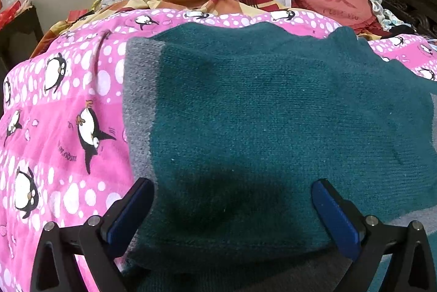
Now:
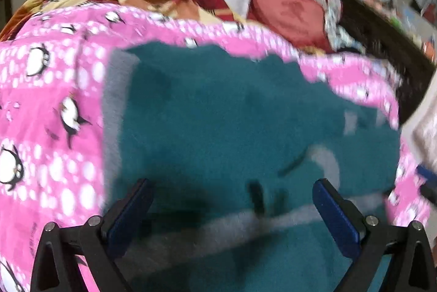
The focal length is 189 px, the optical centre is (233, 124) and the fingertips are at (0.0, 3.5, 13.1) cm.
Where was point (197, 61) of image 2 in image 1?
[250, 40]
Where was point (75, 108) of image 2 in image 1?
[93, 120]
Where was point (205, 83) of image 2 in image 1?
[264, 62]
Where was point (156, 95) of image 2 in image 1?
[198, 84]
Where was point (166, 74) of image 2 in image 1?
[209, 57]
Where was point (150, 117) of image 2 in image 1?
[191, 112]
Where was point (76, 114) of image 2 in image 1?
[94, 127]
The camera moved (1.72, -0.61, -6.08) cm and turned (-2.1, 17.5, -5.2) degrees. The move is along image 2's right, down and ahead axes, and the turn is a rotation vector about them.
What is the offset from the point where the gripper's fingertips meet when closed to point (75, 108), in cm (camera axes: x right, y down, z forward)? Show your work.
In image 1: (93, 120)
Lens distortion: too large to triangulate
Estimated depth ≈ 14.5 cm
Right of the camera ≈ -16.4 cm
Down from the camera ≈ -1.6 cm
Offset = (right, down, depth) - fingertips = (-16.4, -1.6, 14.5) - (0.0, 3.5, 13.1) = (-16.4, -5.1, 1.4) cm
Between the fingers? no
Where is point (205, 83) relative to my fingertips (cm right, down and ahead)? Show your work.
In image 1: (264, 62)
Lens distortion: small
With the camera's turn undone = (264, 62) rotated by (2.1, -17.5, 5.2) degrees = (212, 55)
Parallax in y = 55 - 83 = -28 px
Pixels from centre = 55 - 124 = -69 px
Depth = (focal length * move down - pixels from centre * move ahead) / parallax = (189 * (-0.61) - (-69) * (-6.08)) / (-28) = (-115.29 - 419.52) / (-28) = -534.81 / (-28) = 19.1 cm
Right of the camera ≈ -2.9 cm
Down from the camera ≈ -4.3 cm
Offset = (right, down, depth) - fingertips = (-2.9, -4.3, 19.1) - (0.0, 3.5, 13.1) = (-2.9, -7.8, 6.0) cm
Between the fingers? no
